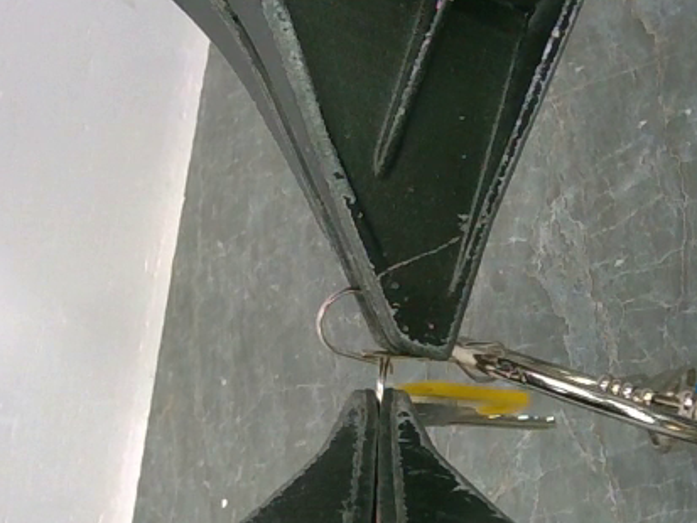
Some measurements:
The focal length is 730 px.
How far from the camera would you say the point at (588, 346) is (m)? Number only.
0.364
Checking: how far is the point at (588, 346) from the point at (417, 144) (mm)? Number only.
257
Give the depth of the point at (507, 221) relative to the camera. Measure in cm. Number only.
42.4
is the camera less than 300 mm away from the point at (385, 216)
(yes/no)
Yes.
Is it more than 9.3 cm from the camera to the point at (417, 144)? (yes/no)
Yes.
